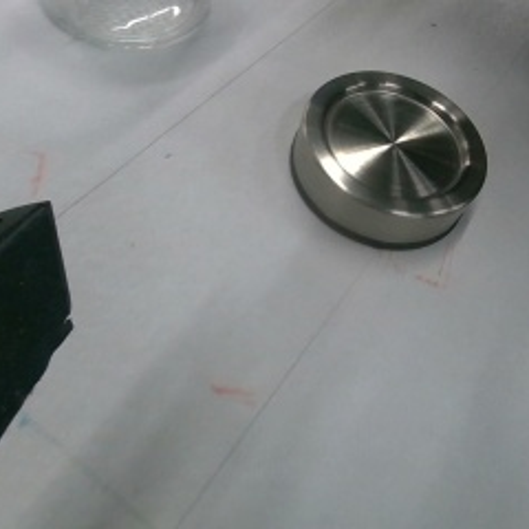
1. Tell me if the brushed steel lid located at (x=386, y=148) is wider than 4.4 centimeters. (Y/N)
Y.
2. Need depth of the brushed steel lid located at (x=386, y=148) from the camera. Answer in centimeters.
About 17.7 centimeters.
